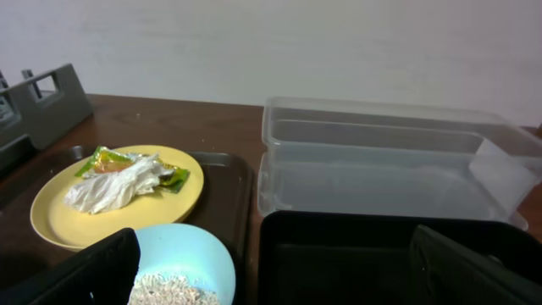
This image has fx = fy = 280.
Determine how far the end effector tips are from the black tray located at (334, 255). A rough figure will do. Don't use digits.
=> two hundred fourteen millimetres
How far sideways must you move the gripper to be aligned with the bowl located at (183, 251)? A rough figure will do. Don't use digits.
=> left: seventy-nine millimetres
The bowl located at (183, 251) — how far ahead of the fingertips along the approach axis? A rough figure will do. Don't use digits.
=> one hundred nineteen millimetres
